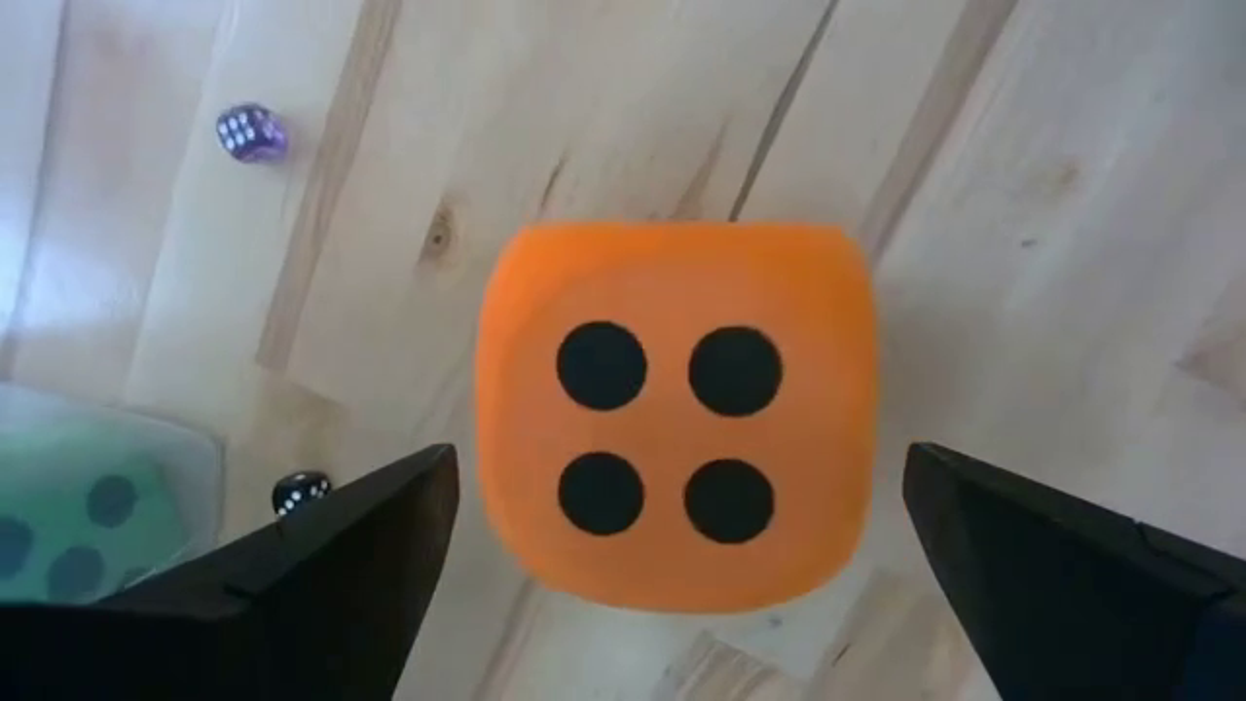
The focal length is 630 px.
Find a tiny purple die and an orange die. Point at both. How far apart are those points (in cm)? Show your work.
Tiny purple die: pixel (248, 129), depth ≈ 18.9 cm
Orange die: pixel (676, 353), depth ≈ 11.7 cm
Gap across the image ≈ 14.2 cm
Depth gap = 18.9 - 11.7 = 7.2 cm
Total distance = sqrt(gap across the image^2 + depth gap^2) = sqrt(14.2^2 + 7.2^2) = 15.9 cm
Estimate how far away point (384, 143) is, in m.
0.20
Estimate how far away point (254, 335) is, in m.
0.22
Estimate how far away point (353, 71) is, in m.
0.20
